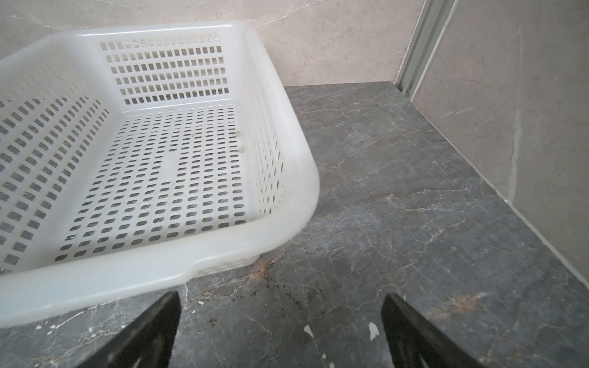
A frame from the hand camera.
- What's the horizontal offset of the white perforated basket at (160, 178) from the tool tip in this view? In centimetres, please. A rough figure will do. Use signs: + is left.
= 15
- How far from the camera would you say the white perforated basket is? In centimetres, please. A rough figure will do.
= 25
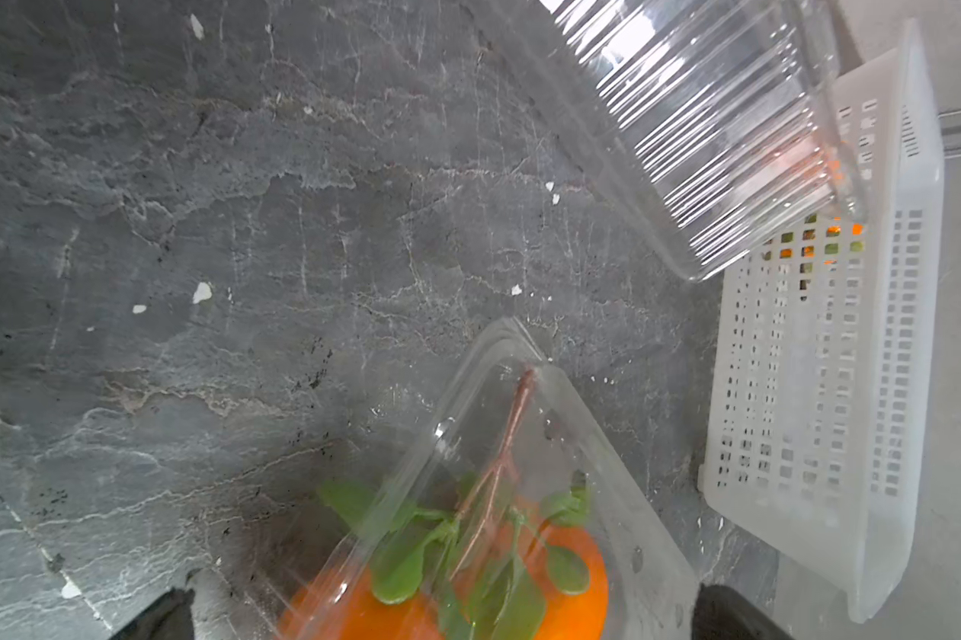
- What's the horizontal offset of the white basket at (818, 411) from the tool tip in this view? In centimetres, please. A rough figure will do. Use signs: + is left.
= -23
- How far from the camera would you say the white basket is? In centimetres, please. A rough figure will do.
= 32
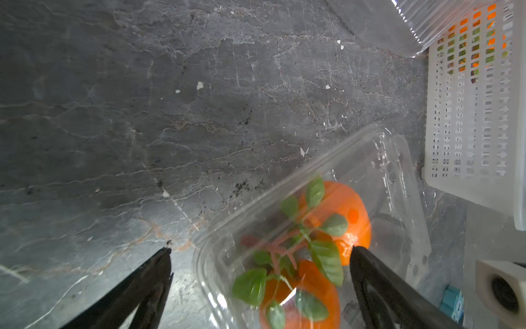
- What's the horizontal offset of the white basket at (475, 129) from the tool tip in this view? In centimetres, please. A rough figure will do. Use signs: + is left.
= -29
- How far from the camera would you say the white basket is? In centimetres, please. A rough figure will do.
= 25
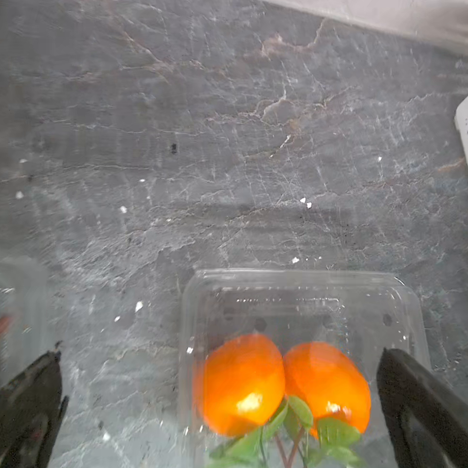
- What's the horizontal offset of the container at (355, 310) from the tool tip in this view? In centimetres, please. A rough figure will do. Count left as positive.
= -12
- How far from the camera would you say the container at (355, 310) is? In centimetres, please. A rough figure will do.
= 29
